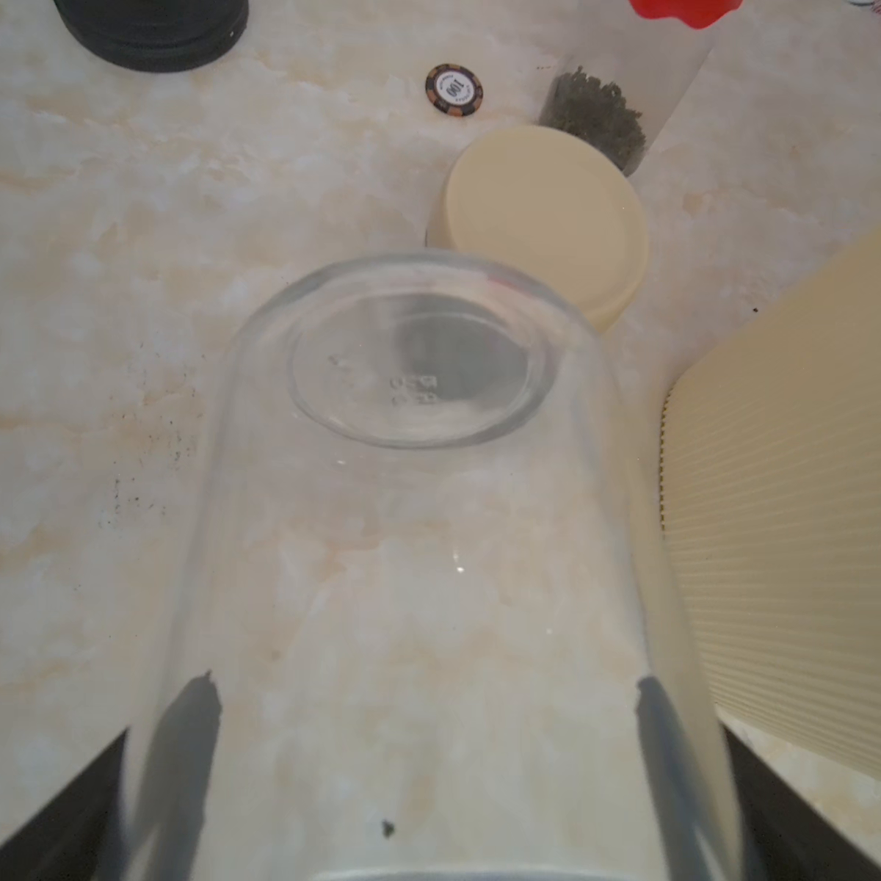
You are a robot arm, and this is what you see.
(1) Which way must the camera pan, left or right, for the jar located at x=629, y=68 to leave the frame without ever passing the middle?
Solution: left
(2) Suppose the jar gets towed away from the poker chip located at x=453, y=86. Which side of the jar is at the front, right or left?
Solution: right
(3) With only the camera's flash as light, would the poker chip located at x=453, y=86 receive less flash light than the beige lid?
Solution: yes
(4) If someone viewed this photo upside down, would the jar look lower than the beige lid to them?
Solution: yes
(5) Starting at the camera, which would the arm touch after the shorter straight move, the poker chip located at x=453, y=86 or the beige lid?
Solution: the beige lid
